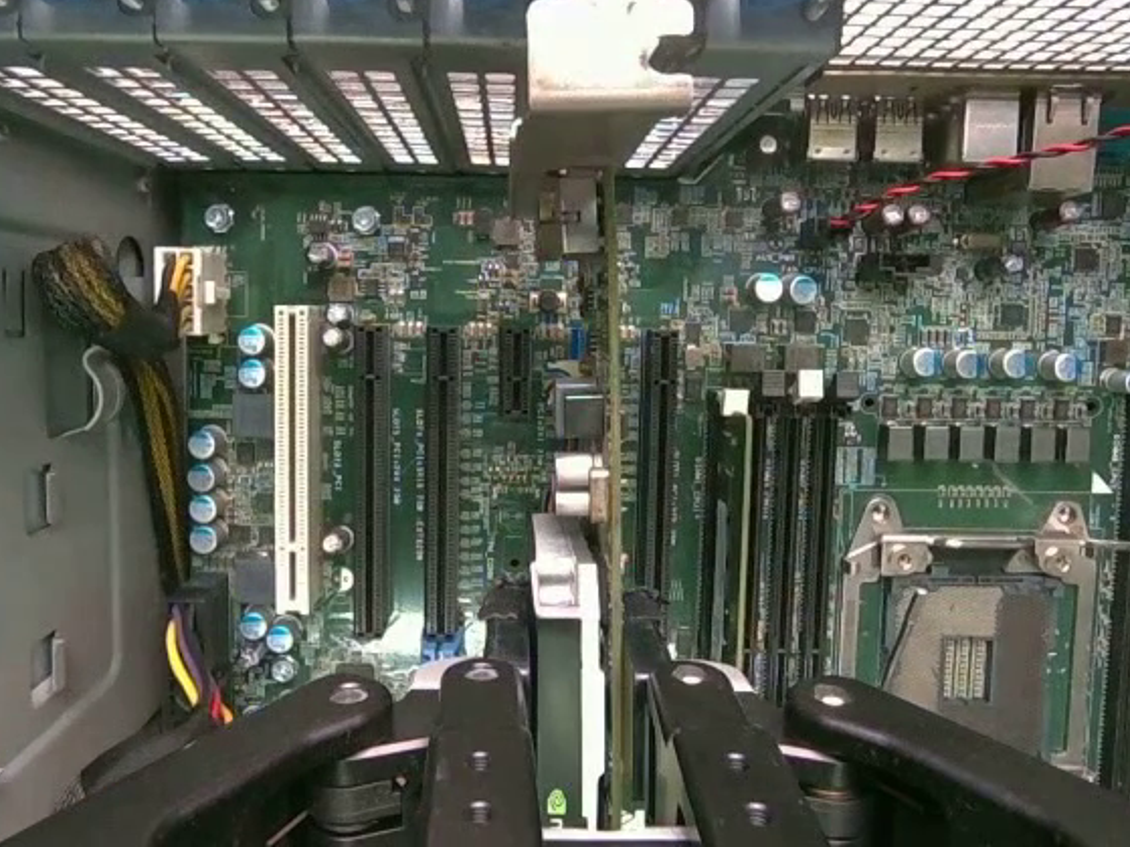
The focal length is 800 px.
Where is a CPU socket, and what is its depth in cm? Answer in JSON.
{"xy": [969, 645], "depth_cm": 23.6}
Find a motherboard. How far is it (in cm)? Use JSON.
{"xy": [486, 281], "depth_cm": 22.9}
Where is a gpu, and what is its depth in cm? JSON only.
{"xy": [569, 625], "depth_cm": 12.8}
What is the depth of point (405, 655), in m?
0.235
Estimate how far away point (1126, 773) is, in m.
0.238
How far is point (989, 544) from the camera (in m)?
0.226
